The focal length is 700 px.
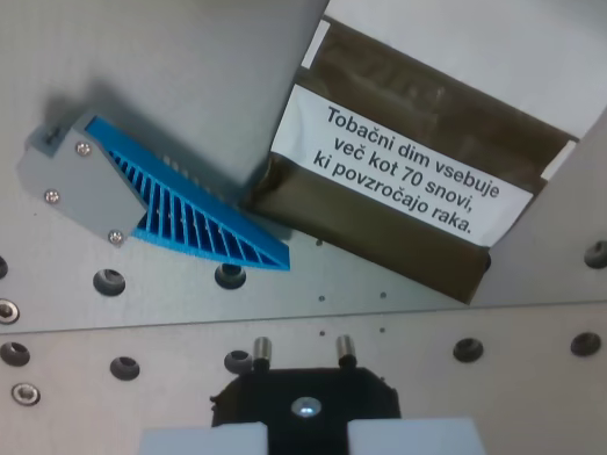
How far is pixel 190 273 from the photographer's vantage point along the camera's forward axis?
407 millimetres

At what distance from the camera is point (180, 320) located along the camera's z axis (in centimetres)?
42.0

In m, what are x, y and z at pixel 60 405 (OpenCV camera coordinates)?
(-0.154, 0.113, 0.443)

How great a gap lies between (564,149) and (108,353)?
0.939ft

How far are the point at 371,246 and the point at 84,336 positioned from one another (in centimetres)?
18.2

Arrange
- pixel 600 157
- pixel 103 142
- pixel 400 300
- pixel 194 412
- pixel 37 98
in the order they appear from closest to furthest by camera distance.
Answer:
pixel 103 142 → pixel 37 98 → pixel 600 157 → pixel 400 300 → pixel 194 412

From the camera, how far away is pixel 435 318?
426mm

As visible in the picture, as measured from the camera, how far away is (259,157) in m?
0.38

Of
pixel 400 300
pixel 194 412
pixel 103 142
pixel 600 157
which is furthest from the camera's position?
pixel 194 412

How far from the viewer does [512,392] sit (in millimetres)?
451

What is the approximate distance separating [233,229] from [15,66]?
0.14m

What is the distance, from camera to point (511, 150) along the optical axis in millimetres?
374

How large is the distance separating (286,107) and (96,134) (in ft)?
0.32

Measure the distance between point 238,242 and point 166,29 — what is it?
11.1 cm

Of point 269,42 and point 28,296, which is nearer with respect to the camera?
point 269,42

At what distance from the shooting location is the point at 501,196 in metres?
0.38

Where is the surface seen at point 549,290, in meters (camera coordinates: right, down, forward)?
(0.145, 0.038, 0.420)

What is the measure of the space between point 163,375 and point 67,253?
0.10 m

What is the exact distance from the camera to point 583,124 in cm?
36.7

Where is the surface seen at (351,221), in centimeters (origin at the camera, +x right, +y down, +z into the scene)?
(2.6, -0.3, 38.1)

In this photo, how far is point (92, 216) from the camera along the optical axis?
1.136 feet

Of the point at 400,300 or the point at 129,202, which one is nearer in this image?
the point at 129,202

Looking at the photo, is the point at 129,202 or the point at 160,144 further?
the point at 160,144
